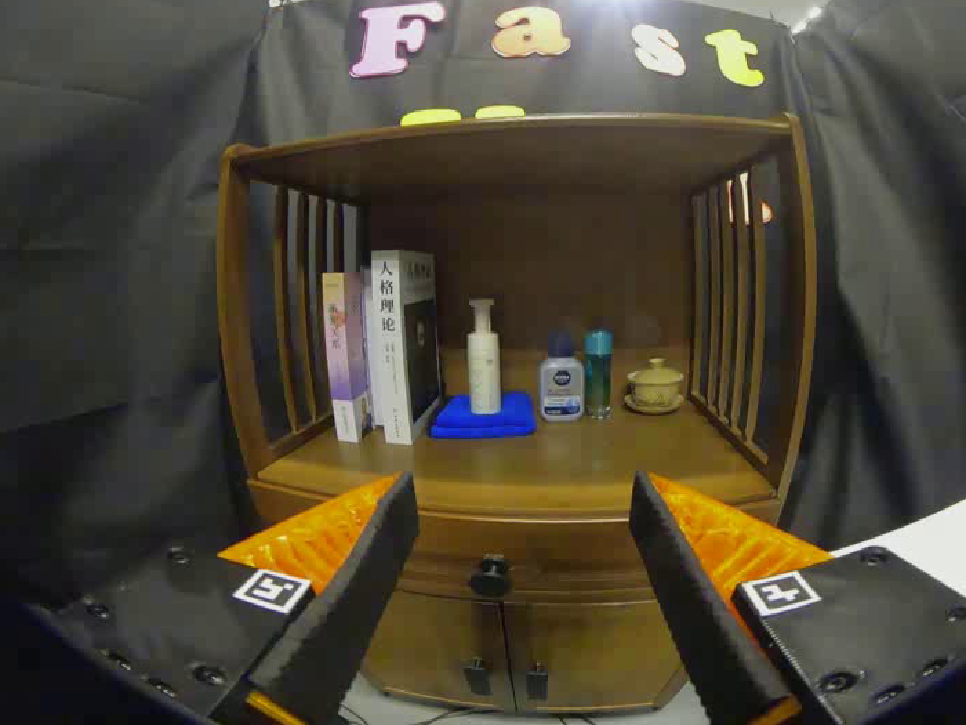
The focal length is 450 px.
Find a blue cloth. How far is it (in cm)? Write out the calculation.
Position in the image: (516, 423)
Opposite edges: (435, 419), (533, 412)
Apparent size = √((533 - 435)² + (419 - 412)²) = 98 px
Actual size ≈ 12.9 cm
Depth = focal length × actual size / apparent size = 450 × 12.9 / 98 = 59.2 cm
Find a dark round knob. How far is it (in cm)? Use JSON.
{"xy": [491, 584], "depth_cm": 32.0}
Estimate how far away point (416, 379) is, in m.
0.554
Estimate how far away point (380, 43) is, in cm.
102.7
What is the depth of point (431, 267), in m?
0.641
